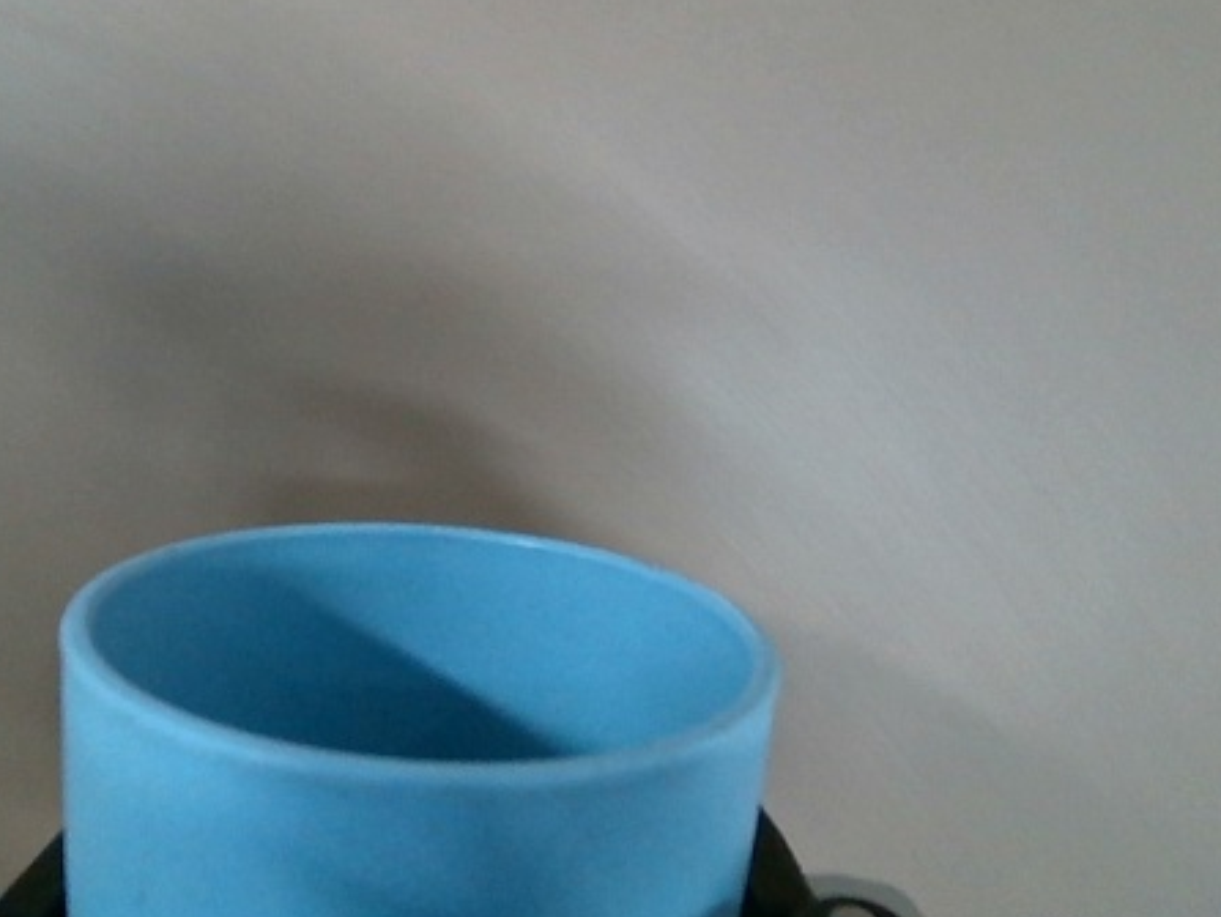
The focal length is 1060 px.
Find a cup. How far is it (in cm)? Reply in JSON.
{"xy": [414, 786], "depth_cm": 8.5}
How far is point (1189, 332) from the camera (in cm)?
18.1
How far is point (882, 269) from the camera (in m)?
0.183
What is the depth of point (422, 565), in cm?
14.7
